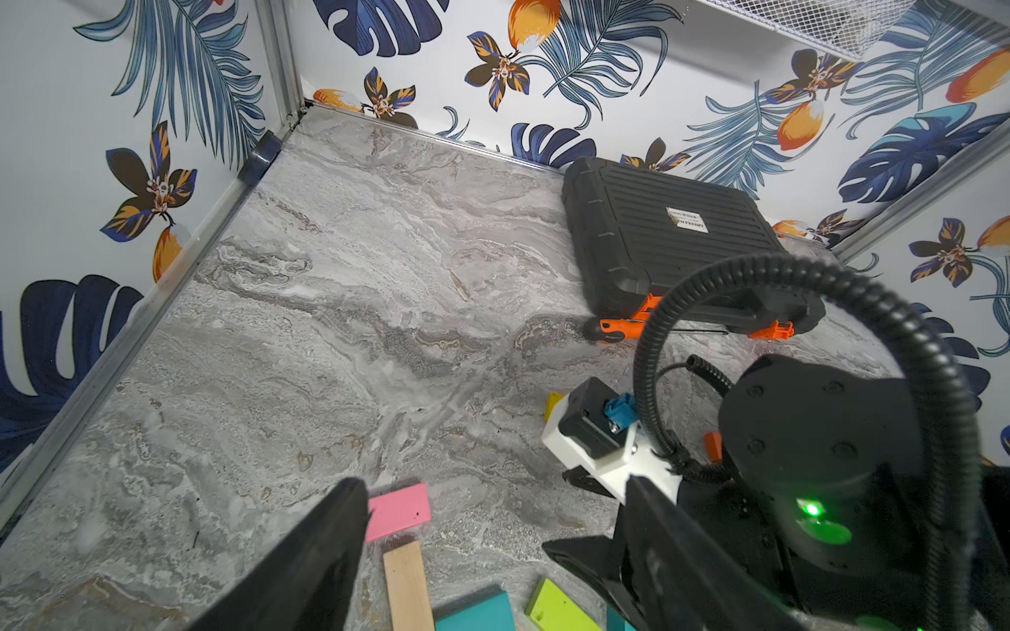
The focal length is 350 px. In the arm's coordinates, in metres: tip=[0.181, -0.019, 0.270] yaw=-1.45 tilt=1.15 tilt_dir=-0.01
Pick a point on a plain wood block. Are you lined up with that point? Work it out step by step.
Plain wood block: pixel (405, 563)
Where the gripper would land, going straight down: (414, 561)
Error right in the image ≈ -0.006 m
Error up in the image ≈ -0.001 m
Image right, in the arm's axes = (cos(yaw), sin(yaw)) = (cos(-1.45), sin(-1.45)) = (0.121, -0.993)
Image up, in the arm's axes = (-sin(yaw), cos(yaw)) = (0.993, 0.121)
Move = error right × image right + error up × image up = -0.006 × (0.121, -0.993) + (-0.001) × (0.993, 0.121) = (-0.002, 0.006) m
New position = tip + move = (0.181, -0.019) + (-0.002, 0.006) = (0.179, -0.013) m
Distance to move = √((-0.002)² + 0.006²) = 0.006 m
Lined up (within 0.02 m)? 0.006 < 0.02, so yes
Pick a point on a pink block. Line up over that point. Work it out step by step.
Pink block: pixel (401, 509)
Where the gripper would land, going straight down: (414, 561)
Error right in the image ≈ -0.015 m
Error up in the image ≈ 0.034 m
Image right, in the arm's axes = (cos(yaw), sin(yaw)) = (cos(-1.45), sin(-1.45)) = (0.121, -0.993)
Image up, in the arm's axes = (-sin(yaw), cos(yaw)) = (0.993, 0.121)
Move = error right × image right + error up × image up = -0.015 × (0.121, -0.993) + 0.034 × (0.993, 0.121) = (0.032, 0.019) m
New position = tip + move = (0.181, -0.019) + (0.032, 0.019) = (0.213, 0.000) m
Distance to move = √(0.032² + 0.019²) = 0.037 m
Lined up to begin with (within 0.02 m)? 0.037 ≥ 0.02, so no
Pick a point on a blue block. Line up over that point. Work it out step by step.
Blue block: pixel (485, 610)
Where the gripper would land, going straight down: (414, 561)
Error right in the image ≈ 0.062 m
Error up in the image ≈ -0.030 m
Image right, in the arm's axes = (cos(yaw), sin(yaw)) = (cos(-1.45), sin(-1.45)) = (0.121, -0.993)
Image up, in the arm's axes = (-sin(yaw), cos(yaw)) = (0.993, 0.121)
Move = error right × image right + error up × image up = 0.062 × (0.121, -0.993) + (-0.030) × (0.993, 0.121) = (-0.022, -0.065) m
New position = tip + move = (0.181, -0.019) + (-0.022, -0.065) = (0.159, -0.084) m
Distance to move = √((-0.022)² + (-0.065)²) = 0.069 m
Lined up to begin with (within 0.02 m)? 0.069 ≥ 0.02, so no
